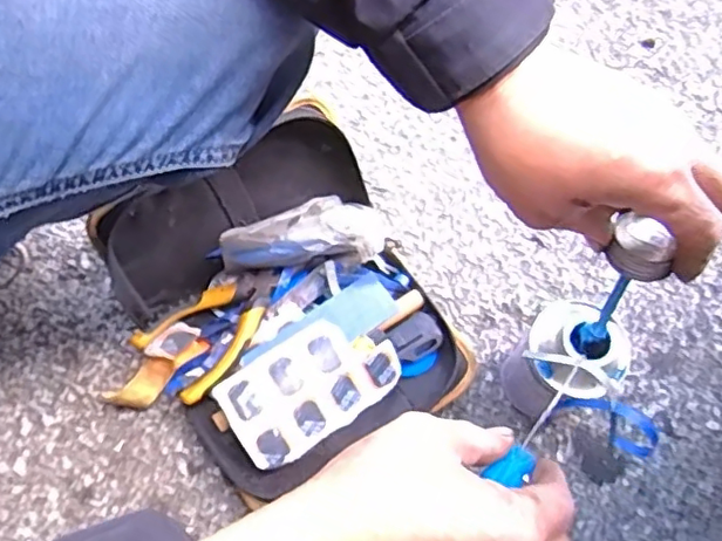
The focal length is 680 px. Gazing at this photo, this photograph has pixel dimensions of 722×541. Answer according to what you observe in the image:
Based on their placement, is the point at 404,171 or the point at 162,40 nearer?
the point at 162,40

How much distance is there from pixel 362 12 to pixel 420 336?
28.4cm

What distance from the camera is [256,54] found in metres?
0.300

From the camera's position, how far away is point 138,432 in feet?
1.668

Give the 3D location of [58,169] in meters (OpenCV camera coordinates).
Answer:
(-0.134, -0.045, 0.301)

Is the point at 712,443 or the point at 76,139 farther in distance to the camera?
the point at 712,443

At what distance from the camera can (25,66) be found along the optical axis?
273mm

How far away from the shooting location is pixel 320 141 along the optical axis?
0.509 m

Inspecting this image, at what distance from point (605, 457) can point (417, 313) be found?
0.584ft

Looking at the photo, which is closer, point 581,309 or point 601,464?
point 581,309

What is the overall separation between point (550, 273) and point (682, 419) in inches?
5.93

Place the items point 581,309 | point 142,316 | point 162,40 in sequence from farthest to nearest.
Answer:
point 142,316 → point 581,309 → point 162,40

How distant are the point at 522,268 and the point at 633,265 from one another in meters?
0.220

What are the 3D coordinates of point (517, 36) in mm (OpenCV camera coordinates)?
(64, -95, 276)

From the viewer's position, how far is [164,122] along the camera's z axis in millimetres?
301

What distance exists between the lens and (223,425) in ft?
1.610

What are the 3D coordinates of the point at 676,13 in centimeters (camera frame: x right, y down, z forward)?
(31.2, -25.4, 67.0)

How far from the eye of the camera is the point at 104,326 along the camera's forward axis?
537 millimetres

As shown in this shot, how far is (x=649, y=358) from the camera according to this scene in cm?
54.0

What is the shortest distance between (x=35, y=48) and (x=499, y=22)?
0.610 feet

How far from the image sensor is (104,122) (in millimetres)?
289

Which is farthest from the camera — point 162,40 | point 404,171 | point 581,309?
point 404,171

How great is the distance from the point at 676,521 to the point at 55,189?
18.54 inches
